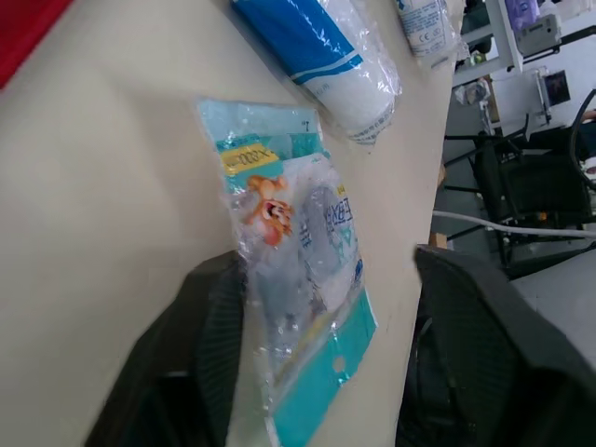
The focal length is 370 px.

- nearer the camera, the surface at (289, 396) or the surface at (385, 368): the surface at (289, 396)
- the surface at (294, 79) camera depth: 15 centimeters
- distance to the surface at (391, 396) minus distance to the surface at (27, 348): 11 centimeters
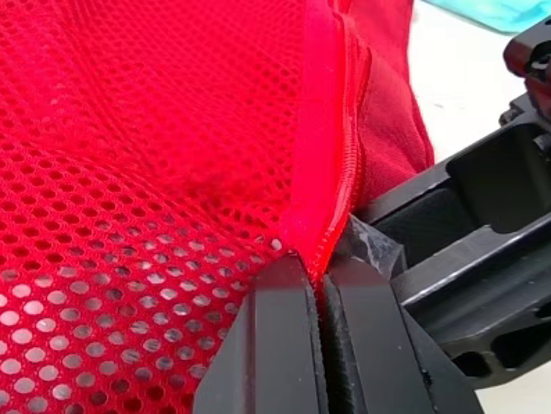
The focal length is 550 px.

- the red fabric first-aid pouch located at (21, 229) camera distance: 10 centimeters
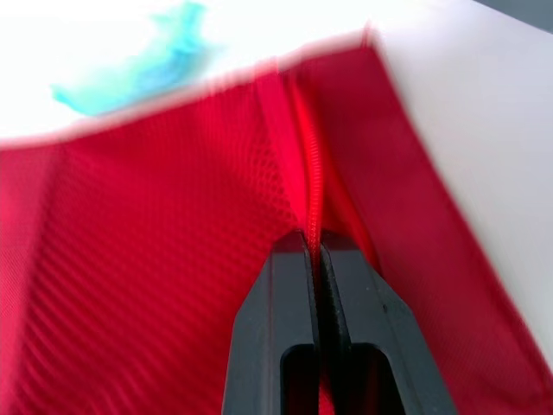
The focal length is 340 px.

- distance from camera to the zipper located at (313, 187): 10 centimeters
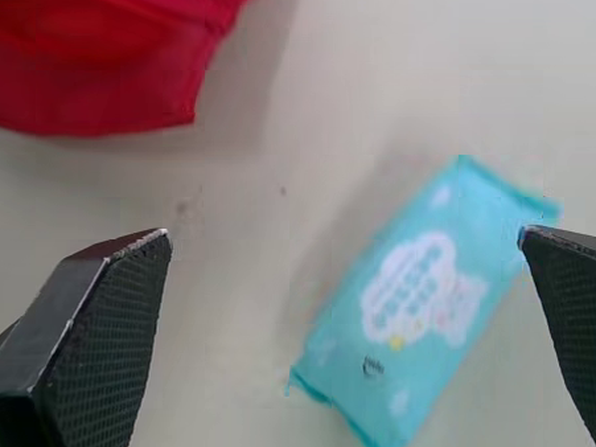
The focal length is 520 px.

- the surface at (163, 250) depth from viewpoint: 10 centimeters
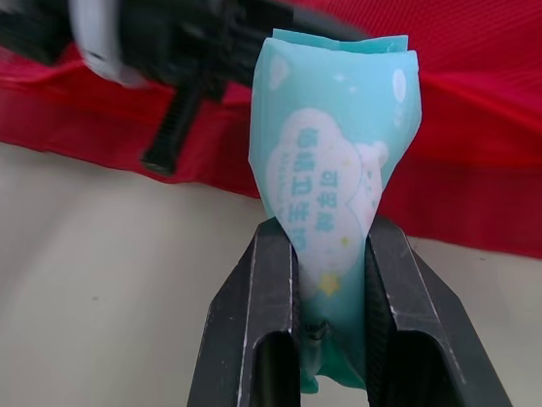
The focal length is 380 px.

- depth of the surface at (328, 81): 8 centimeters
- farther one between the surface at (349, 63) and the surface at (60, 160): the surface at (60, 160)
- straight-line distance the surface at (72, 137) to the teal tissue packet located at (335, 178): 21 centimeters
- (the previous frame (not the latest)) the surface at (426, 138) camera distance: 21 centimeters
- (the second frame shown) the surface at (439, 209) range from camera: 13 centimeters
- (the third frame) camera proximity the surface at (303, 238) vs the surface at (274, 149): the surface at (303, 238)
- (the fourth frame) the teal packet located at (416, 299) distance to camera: 16 centimeters
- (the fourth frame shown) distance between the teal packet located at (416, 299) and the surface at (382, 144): 7 centimeters
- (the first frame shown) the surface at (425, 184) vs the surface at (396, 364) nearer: the surface at (396, 364)
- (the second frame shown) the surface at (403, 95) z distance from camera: 19 centimeters
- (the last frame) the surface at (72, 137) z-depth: 23 centimeters
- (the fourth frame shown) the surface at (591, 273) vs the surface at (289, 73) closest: the surface at (591, 273)
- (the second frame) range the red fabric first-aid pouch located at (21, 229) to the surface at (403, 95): 13 centimeters
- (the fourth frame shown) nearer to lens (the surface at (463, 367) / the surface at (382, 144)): the surface at (463, 367)
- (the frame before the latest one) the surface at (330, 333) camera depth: 16 centimeters
